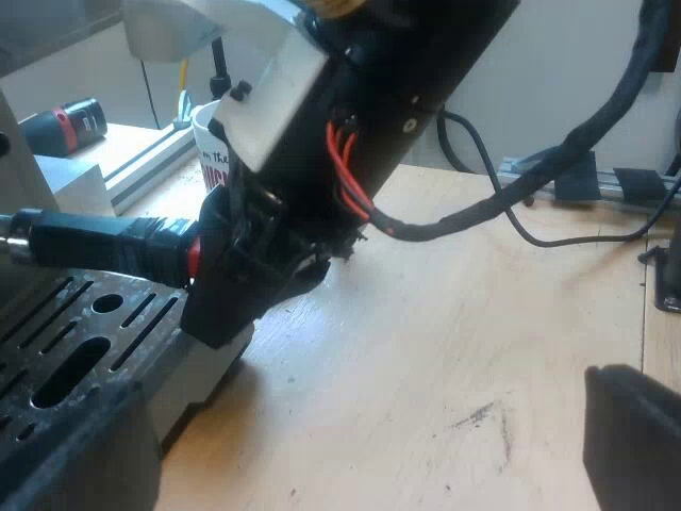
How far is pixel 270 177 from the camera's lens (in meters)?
0.243

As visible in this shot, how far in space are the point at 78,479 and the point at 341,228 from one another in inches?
7.07

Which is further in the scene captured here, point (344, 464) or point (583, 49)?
point (583, 49)

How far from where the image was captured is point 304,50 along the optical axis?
223 millimetres

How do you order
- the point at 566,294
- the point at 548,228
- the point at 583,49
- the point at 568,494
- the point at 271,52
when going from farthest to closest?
1. the point at 583,49
2. the point at 548,228
3. the point at 566,294
4. the point at 568,494
5. the point at 271,52

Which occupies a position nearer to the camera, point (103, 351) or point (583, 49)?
point (103, 351)

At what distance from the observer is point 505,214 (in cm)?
57.9

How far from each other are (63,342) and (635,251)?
42.8cm

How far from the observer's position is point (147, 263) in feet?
0.931

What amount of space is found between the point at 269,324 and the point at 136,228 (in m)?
0.195

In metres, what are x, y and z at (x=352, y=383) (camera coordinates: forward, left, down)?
(0.420, -0.002, 0.073)

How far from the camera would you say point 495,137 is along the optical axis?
136.7 cm

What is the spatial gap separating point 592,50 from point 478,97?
226 millimetres

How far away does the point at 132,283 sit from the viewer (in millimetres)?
421

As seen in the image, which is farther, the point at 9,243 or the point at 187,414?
the point at 187,414

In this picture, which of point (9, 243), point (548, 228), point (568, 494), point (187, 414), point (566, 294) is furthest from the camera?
point (548, 228)

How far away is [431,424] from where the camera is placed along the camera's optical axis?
391 millimetres

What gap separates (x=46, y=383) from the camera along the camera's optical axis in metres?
0.354

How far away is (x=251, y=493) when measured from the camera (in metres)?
0.357

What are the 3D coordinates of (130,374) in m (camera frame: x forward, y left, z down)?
(0.355, 0.120, 0.056)

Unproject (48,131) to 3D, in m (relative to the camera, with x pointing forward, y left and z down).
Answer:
(0.686, 0.317, -0.148)

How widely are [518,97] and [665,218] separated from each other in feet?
2.692

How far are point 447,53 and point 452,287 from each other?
0.297 metres
